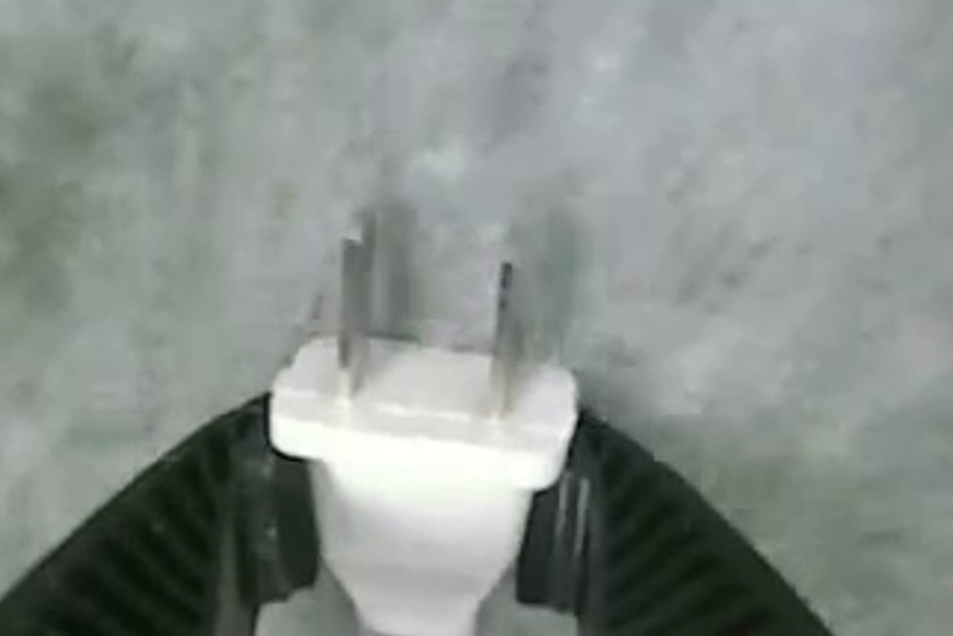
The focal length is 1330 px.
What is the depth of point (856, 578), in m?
0.13
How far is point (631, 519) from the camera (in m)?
0.11
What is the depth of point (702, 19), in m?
0.10
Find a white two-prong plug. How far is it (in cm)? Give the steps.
Pixel: (427, 445)
Opposite edges: (269, 438), (522, 532)
Size in the image = √((522 - 269)² + (532 - 438)²) = 270 px
Physical size ≈ 2.2 cm
Distance from the camera = focal length · physical size / size in the image = 1330 · 2.2 / 270 = 10.8 cm
